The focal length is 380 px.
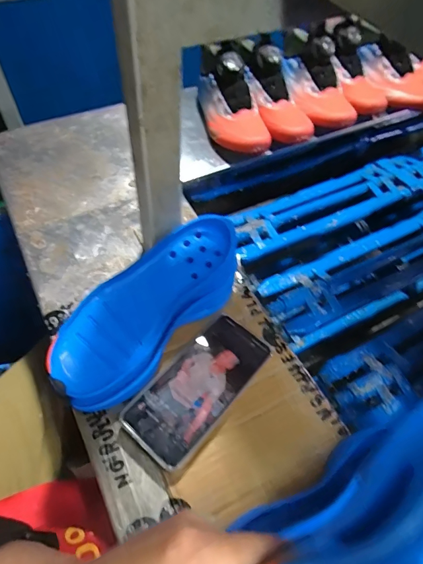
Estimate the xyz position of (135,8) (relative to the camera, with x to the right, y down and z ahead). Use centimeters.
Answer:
(-5.1, -18.4, 25.6)

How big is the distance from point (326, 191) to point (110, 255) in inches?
15.60

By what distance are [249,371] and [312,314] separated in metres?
0.155

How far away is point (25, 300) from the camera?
84.4 centimetres

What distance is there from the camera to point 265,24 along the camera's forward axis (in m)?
0.311

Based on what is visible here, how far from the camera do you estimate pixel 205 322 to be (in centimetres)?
44.3

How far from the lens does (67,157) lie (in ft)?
1.991

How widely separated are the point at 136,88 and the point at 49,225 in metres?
0.288

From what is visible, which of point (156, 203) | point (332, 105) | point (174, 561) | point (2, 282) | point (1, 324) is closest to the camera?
point (174, 561)

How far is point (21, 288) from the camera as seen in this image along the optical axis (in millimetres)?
813

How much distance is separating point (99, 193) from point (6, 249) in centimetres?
25.9

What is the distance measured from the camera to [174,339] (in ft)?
1.423

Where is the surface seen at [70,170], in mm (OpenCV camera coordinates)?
(-219, -172, 590)

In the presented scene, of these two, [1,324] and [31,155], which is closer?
[31,155]

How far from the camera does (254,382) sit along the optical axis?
0.413 meters

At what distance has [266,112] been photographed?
62.3 centimetres

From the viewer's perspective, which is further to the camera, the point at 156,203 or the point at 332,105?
the point at 332,105

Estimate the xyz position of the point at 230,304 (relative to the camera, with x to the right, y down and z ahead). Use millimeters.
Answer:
(23, 27, 457)

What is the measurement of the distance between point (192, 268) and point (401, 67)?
23.88 inches

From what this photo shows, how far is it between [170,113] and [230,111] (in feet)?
1.027

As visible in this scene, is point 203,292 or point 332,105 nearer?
point 203,292

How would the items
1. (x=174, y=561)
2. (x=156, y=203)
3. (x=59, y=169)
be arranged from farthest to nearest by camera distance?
1. (x=59, y=169)
2. (x=156, y=203)
3. (x=174, y=561)

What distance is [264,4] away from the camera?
297 millimetres
